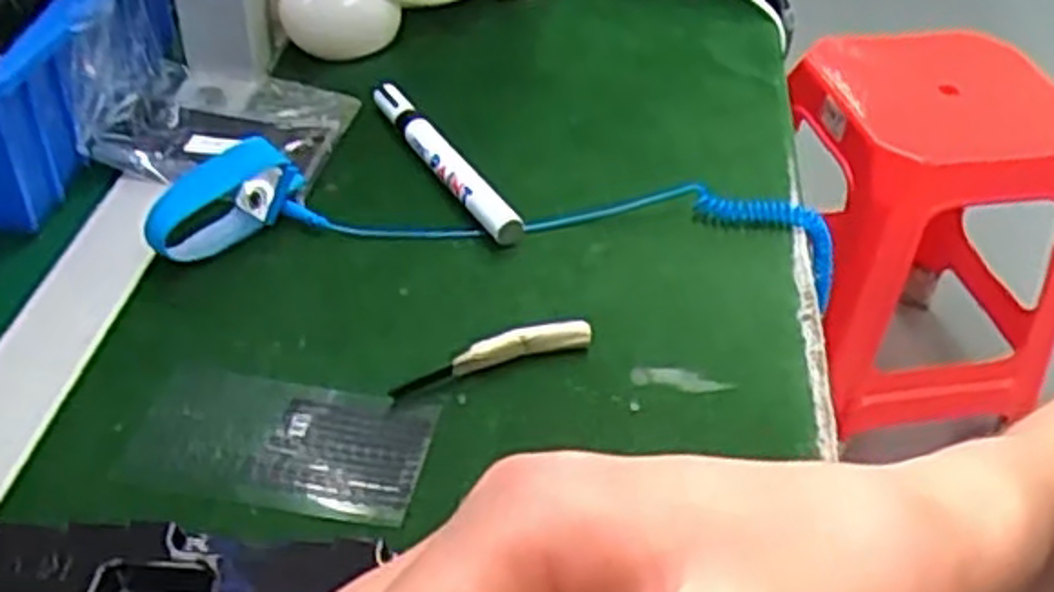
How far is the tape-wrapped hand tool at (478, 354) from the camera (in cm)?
42.4
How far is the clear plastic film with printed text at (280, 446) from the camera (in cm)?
39.4
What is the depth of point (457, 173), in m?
0.520
